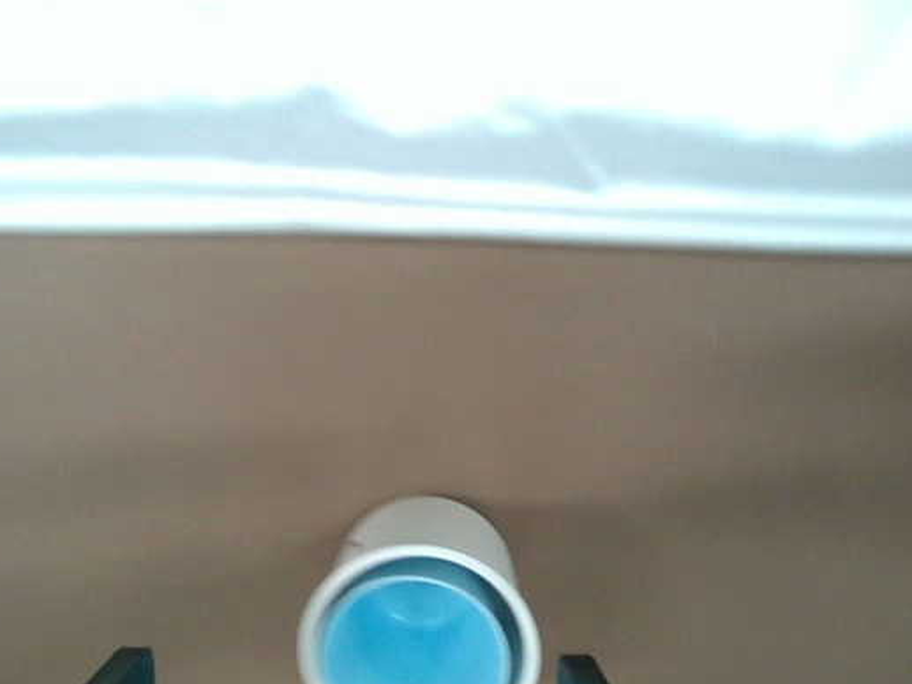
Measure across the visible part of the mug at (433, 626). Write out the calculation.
Physical size ≈ 9.0 cm
Edges: (300, 676), (518, 595)
Size in pixels = √((518 − 300)² + (676 − 595)²) = 233 px
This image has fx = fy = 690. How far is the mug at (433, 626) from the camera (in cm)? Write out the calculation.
Distance from the camera = focal length × physical size ÷ size in pixels = 690 × 9.0 ÷ 233 = 26.7 cm
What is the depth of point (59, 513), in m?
0.351
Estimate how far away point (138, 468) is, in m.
0.342
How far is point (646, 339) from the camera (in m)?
0.308
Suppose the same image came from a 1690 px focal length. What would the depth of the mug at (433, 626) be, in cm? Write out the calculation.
Distance from the camera = focal length × physical size ÷ size in pixels = 1690 × 9.0 ÷ 233 = 65.3 cm
